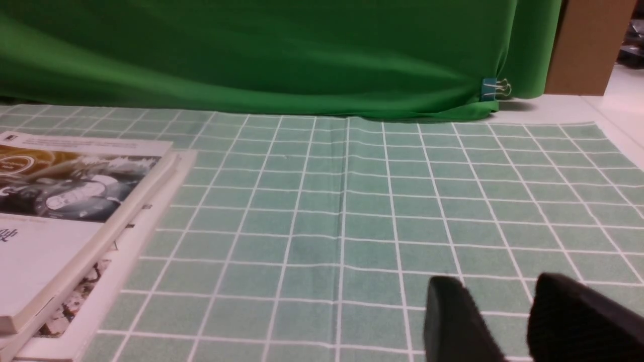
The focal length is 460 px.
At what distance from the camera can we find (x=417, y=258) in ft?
1.245

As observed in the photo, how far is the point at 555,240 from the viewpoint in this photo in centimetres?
40.6

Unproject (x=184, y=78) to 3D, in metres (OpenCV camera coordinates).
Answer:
(-0.205, -0.154, 0.637)

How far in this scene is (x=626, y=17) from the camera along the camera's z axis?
639 millimetres

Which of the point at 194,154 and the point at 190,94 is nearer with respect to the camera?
the point at 194,154

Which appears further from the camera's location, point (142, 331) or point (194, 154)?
point (194, 154)

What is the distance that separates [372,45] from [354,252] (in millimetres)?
338

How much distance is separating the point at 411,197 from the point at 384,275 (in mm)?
118

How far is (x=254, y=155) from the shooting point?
0.518 metres

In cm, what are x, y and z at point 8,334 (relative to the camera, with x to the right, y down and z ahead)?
(-19.8, 8.9, 27.9)

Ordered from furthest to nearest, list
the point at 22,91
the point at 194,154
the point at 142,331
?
the point at 22,91, the point at 194,154, the point at 142,331

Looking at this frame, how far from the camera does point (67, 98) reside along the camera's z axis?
0.634 m

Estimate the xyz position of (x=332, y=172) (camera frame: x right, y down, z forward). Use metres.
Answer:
(0.001, -0.018, 0.493)

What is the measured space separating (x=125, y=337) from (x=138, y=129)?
1.081 feet

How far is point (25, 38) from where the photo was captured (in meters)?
0.603

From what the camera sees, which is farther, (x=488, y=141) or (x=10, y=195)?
(x=488, y=141)

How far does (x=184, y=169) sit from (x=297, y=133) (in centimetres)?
14.7

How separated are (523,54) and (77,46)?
0.605 m

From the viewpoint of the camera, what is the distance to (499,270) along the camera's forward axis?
0.371 m

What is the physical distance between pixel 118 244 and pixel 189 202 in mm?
77

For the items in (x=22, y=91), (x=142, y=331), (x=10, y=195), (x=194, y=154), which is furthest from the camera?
(x=22, y=91)

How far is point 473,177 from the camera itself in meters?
0.494

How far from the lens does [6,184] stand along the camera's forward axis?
1.302ft
